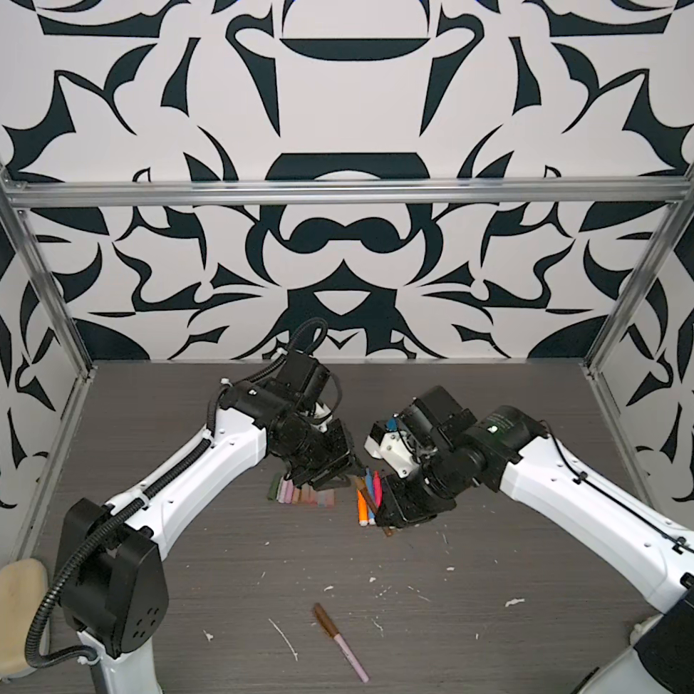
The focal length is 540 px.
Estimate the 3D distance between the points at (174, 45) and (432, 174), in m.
0.46
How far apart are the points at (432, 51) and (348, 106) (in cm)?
14.3
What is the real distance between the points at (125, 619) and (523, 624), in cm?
65.6
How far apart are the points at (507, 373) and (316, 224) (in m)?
0.58
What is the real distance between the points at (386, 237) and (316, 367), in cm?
47.0
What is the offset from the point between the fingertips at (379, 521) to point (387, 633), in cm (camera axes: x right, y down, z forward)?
2.1, 19.2, 7.5
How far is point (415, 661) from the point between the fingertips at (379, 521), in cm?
23.6
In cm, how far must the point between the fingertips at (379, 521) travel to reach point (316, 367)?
24.7
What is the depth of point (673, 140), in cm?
90.4
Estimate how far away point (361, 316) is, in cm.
118.6
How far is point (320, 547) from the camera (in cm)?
95.5
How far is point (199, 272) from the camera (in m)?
1.09
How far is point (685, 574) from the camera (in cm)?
44.0
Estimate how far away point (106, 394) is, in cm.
123.7
